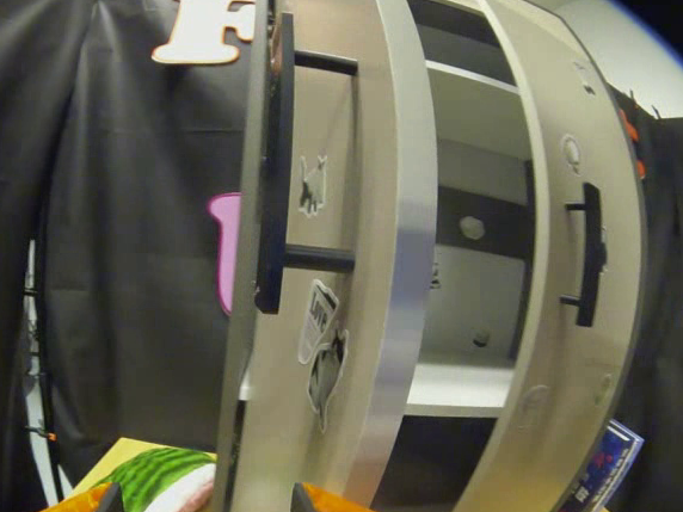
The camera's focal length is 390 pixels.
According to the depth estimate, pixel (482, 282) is 0.688 m from the camera.
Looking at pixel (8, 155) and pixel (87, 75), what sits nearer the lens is pixel (8, 155).
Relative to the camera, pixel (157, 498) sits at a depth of 0.363 m.
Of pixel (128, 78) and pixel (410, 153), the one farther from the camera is pixel (128, 78).
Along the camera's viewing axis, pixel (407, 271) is 0.130 m out.
